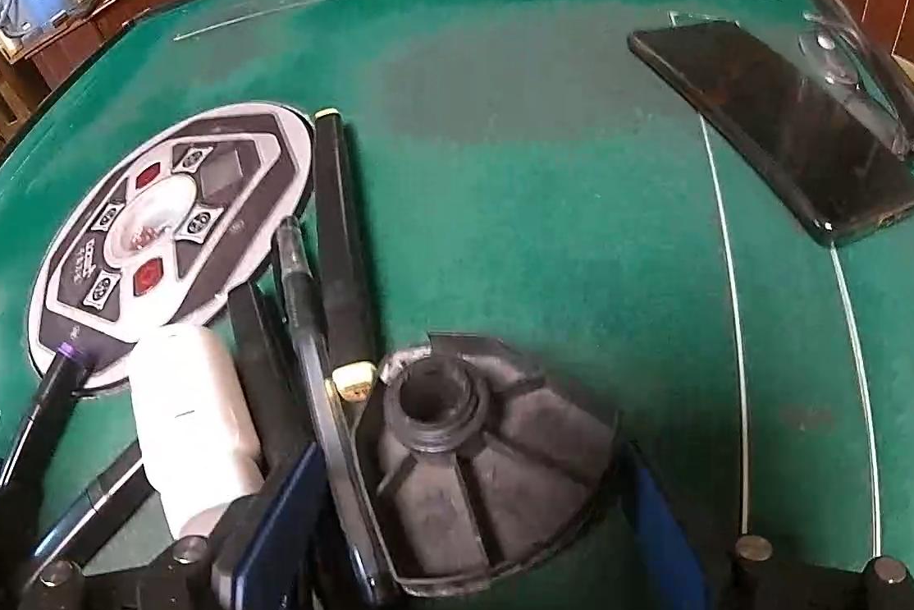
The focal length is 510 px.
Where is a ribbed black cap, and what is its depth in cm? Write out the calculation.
Pixel: (477, 456)
Edges: (371, 497), (590, 402)
Size in pixels = √((590 - 371)² + (497 - 402)²) = 239 px
Actual size ≈ 5.7 cm
Distance = focal length · actual size / size in pixels = 510 · 5.7 / 239 = 12.2 cm
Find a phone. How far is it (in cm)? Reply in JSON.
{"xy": [779, 130], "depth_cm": 17.9}
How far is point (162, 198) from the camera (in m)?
0.228
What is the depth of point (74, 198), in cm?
26.0
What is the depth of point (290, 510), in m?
0.092
